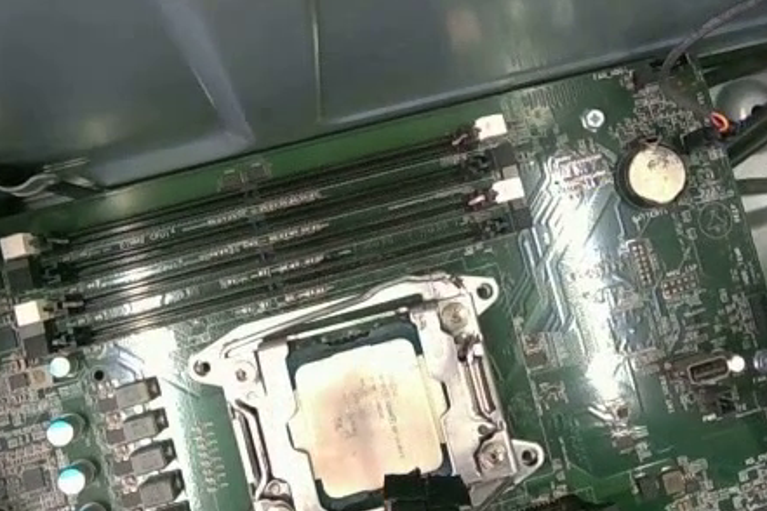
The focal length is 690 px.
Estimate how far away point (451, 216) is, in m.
0.229
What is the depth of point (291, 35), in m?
0.145
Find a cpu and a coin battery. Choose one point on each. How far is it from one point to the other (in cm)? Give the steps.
Cpu: at (353, 418), depth ~ 21.5 cm
Coin battery: at (649, 172), depth ~ 23.1 cm
Gap in the image plane ~ 12.6 cm
Depth gap = 23.1 - 21.5 = 1.6 cm
Total distance = sqrt(gap in the image plane**2 + depth gap**2) = sqrt(12.6**2 + 1.6**2) = 12.7 cm
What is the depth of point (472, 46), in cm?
18.3
